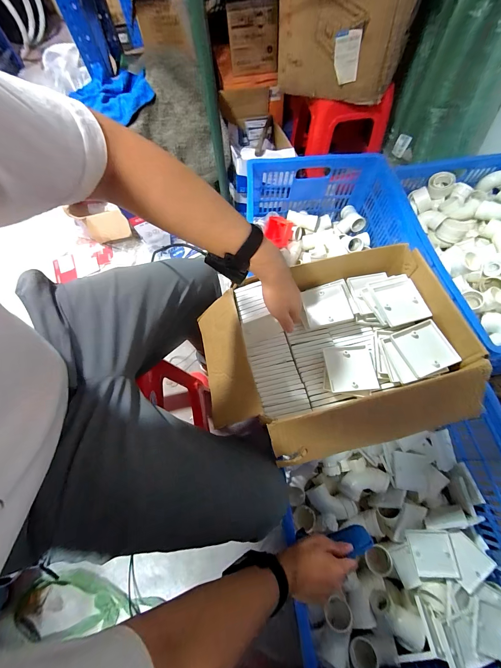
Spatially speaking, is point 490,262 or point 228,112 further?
point 228,112

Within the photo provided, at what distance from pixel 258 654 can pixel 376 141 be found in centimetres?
168.1

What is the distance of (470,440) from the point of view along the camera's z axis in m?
0.580

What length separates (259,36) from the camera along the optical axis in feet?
3.366

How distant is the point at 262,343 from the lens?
0.528 m

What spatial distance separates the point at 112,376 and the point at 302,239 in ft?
2.831

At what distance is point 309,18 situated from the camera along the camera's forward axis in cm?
74.8

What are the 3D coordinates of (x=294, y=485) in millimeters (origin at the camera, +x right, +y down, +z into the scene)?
(109, 379, 660)

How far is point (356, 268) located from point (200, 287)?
0.325 meters

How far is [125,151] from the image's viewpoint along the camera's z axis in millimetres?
253

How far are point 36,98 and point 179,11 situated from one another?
123.8cm

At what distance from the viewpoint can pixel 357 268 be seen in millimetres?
528

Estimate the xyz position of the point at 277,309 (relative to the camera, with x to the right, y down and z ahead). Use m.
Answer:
(0.043, -0.040, 0.422)

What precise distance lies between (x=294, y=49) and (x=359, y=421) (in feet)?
3.643

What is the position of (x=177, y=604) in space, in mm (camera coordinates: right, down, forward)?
(-80, 297, 291)

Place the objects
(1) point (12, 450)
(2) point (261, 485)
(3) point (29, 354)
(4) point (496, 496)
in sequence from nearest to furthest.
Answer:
(1) point (12, 450), (3) point (29, 354), (2) point (261, 485), (4) point (496, 496)

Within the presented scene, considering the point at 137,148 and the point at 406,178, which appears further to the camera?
the point at 406,178

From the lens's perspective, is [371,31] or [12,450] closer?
[12,450]

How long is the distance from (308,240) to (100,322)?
836 mm

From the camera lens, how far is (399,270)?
0.524 meters

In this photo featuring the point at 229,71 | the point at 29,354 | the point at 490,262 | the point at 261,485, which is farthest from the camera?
the point at 229,71

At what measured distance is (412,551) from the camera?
58.3 centimetres

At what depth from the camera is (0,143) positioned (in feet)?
0.597
